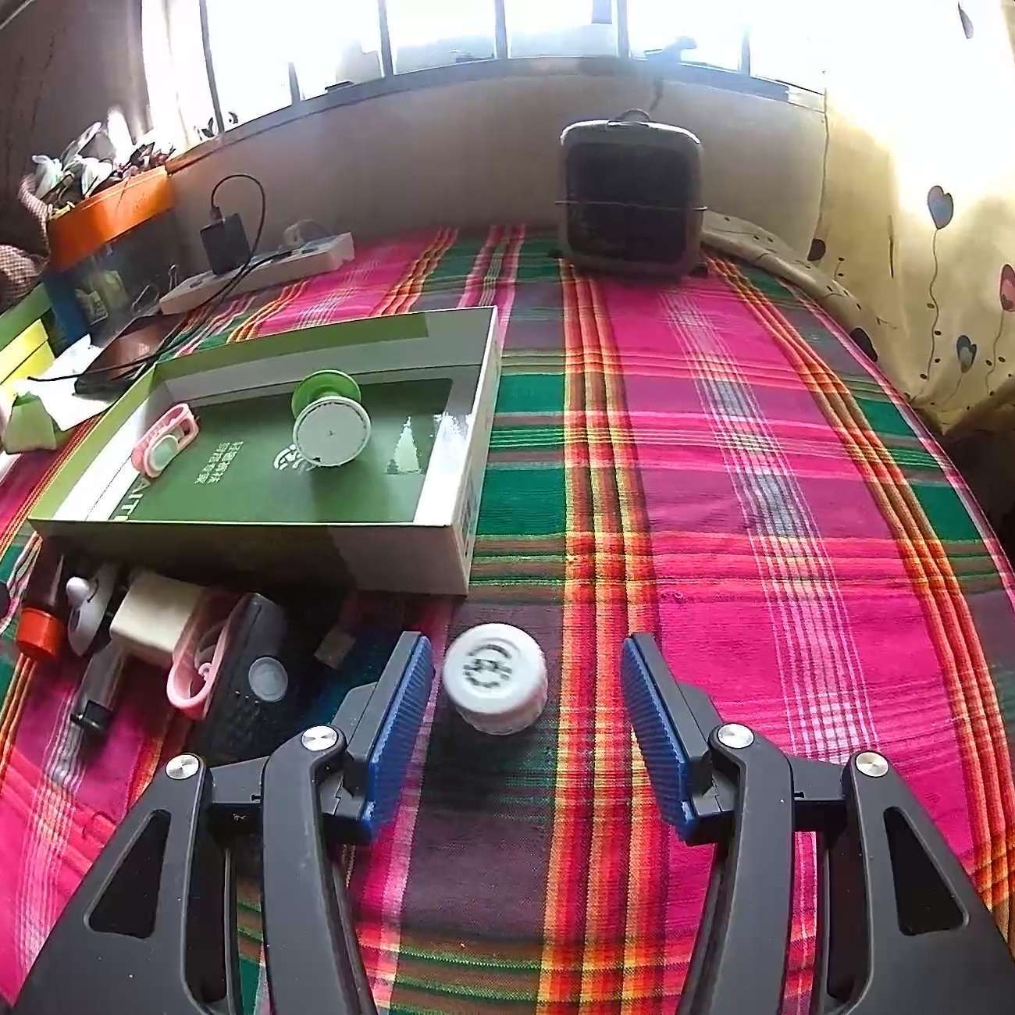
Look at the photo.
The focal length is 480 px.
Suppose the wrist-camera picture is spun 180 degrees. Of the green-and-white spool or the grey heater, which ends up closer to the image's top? the green-and-white spool
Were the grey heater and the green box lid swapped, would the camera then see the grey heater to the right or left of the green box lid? left
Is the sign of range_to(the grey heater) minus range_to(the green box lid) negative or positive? positive
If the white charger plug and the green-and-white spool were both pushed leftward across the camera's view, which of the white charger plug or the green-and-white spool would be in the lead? the white charger plug
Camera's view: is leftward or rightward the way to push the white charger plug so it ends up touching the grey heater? rightward
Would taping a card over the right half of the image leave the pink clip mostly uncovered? yes
